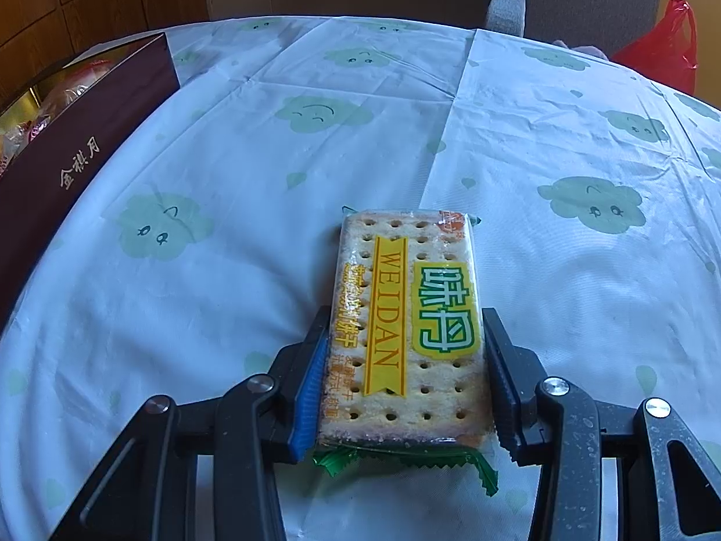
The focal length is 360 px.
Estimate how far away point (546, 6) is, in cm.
77.3
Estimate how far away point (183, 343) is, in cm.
11.1
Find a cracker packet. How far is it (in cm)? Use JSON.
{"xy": [407, 386], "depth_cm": 9.1}
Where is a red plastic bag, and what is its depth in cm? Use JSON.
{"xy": [662, 55], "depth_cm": 45.0}
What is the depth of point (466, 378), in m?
0.092
